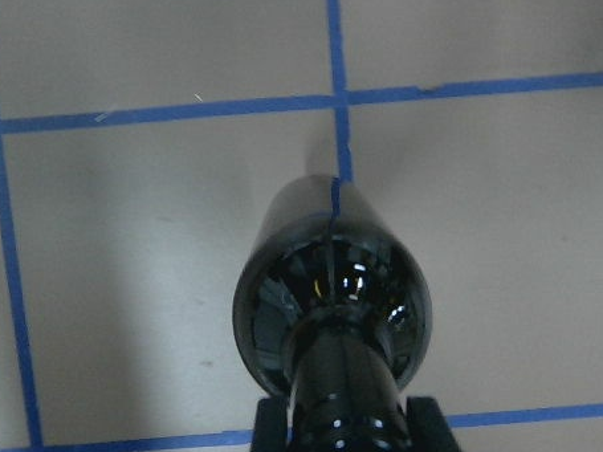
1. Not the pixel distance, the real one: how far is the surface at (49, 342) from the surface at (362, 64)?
29.8cm
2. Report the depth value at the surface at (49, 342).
44.7cm
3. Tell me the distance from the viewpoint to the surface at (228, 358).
44.8cm
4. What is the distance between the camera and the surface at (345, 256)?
20.9cm
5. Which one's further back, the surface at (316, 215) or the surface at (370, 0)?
the surface at (370, 0)
